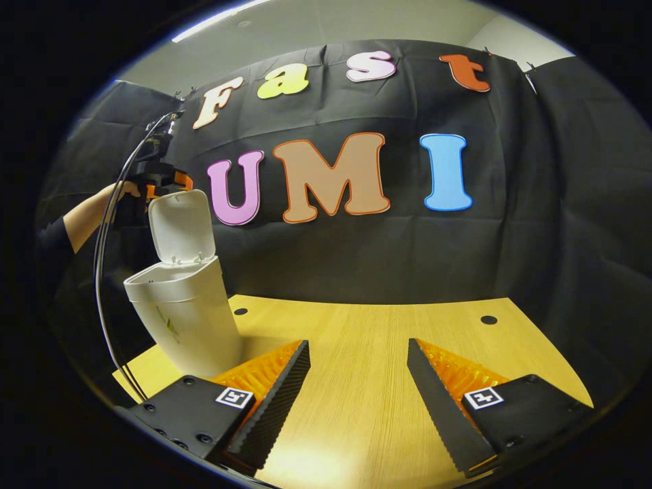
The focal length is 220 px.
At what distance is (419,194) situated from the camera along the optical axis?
2.009ft

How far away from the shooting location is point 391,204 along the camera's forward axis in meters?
0.64

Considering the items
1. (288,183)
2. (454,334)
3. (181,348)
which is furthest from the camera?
(288,183)

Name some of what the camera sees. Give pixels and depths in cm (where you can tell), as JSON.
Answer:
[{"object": "wooden table", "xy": [369, 339], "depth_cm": 51.5}, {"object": "white desktop bin", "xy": [183, 319], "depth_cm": 33.3}, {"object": "black cable", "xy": [98, 272]}]

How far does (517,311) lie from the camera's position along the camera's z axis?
50.4cm

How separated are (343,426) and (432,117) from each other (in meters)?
0.90

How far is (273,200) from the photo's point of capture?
74.5cm

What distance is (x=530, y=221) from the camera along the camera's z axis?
509 mm

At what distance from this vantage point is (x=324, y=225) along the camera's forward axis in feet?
2.35

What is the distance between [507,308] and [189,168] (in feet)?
4.57

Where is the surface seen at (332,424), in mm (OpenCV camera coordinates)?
(-5, 332, 253)

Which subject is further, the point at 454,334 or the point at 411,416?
the point at 454,334

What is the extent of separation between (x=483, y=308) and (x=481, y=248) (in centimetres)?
23.2

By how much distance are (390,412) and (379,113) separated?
0.86m

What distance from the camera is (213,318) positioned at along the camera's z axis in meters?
0.40

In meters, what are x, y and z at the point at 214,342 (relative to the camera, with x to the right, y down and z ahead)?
(-0.242, 0.219, 0.381)

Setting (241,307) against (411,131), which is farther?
(241,307)

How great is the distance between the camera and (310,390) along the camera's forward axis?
0.35 m
